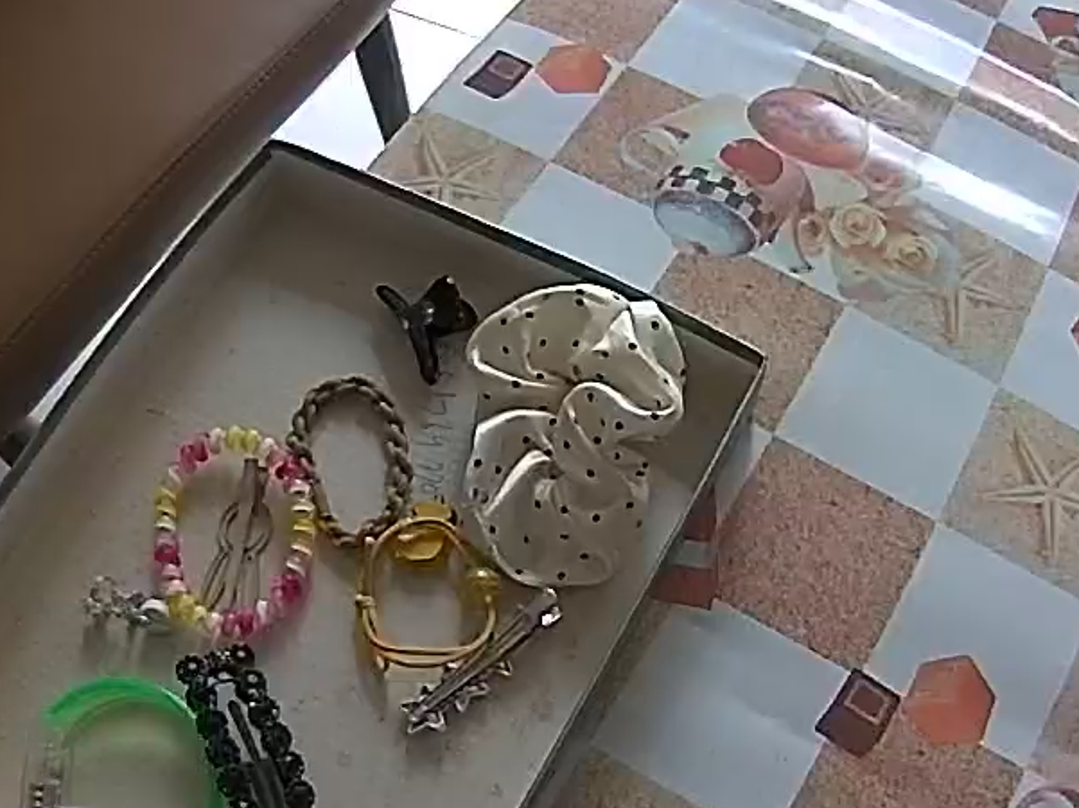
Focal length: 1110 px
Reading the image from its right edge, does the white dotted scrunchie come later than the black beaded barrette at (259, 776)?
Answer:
no
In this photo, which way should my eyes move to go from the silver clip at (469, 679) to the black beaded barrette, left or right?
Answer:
left
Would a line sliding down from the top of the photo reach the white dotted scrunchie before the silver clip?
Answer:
yes
